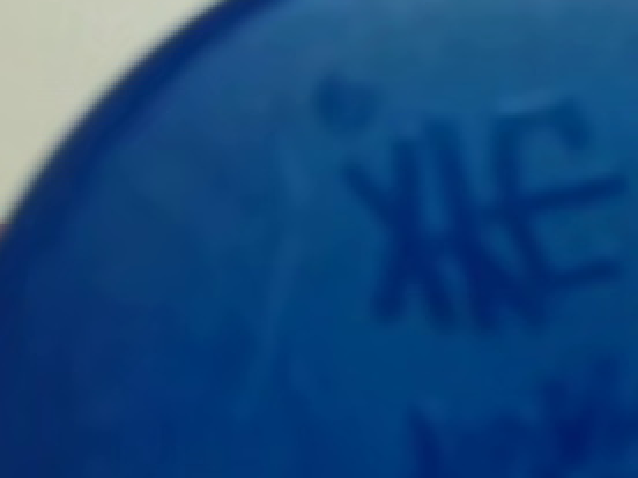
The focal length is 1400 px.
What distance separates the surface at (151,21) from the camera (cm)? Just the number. 46.1
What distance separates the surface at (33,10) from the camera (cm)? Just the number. 46.6
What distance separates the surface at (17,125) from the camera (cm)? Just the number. 44.7
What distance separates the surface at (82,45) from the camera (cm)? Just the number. 45.8
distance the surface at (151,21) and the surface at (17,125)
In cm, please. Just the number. 5.4
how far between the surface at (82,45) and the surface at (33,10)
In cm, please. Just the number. 2.1
